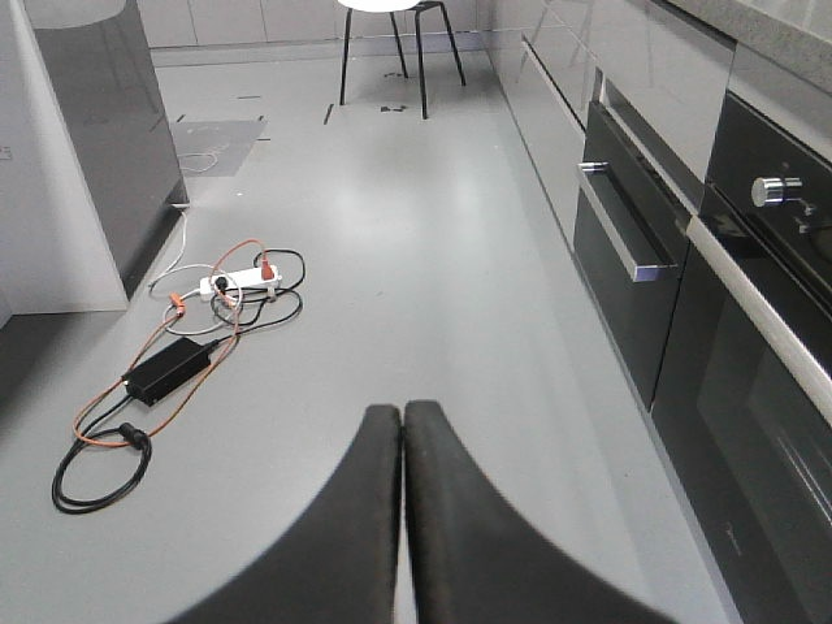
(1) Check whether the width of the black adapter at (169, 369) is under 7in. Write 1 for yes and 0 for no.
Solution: 1
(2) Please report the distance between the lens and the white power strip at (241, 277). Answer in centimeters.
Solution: Around 178.9cm.
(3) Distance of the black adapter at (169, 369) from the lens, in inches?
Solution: I'd say 56.8in.
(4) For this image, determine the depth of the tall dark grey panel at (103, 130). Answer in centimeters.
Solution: Roughly 167.4cm from the viewpoint.
